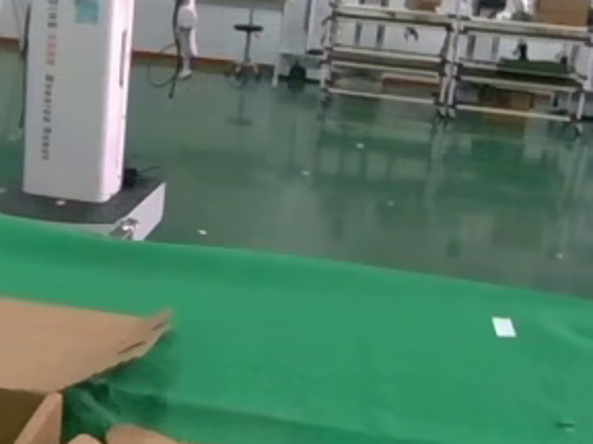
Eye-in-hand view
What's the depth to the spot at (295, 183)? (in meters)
4.092 meters
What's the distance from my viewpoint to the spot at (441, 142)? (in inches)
206.5 inches
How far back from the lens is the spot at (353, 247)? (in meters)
3.315 meters
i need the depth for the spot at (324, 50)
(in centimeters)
621.1 centimeters
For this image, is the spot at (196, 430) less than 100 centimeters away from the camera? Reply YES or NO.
YES
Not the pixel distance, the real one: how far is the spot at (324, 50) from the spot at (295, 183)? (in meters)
2.409 meters
